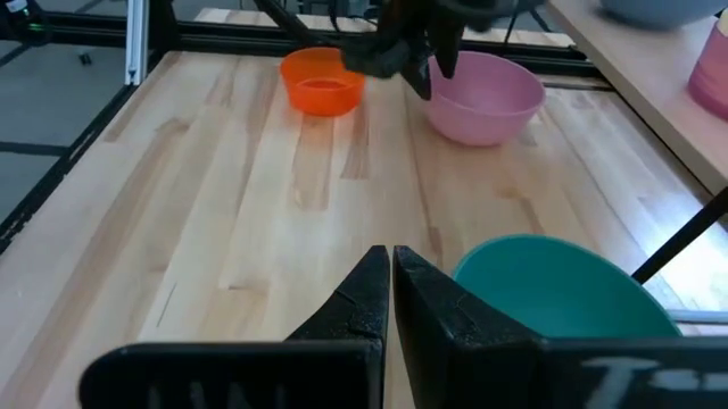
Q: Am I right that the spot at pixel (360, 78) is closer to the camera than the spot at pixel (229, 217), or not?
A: No
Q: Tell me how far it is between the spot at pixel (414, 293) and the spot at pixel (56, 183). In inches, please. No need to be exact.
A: Roughly 17 inches
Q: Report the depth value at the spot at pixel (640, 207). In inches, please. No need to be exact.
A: Roughly 16 inches
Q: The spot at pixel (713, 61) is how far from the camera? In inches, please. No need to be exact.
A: Roughly 10 inches
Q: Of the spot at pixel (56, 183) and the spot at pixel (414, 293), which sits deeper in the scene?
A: The spot at pixel (56, 183)
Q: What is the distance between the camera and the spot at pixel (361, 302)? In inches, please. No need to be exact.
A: Roughly 3 inches
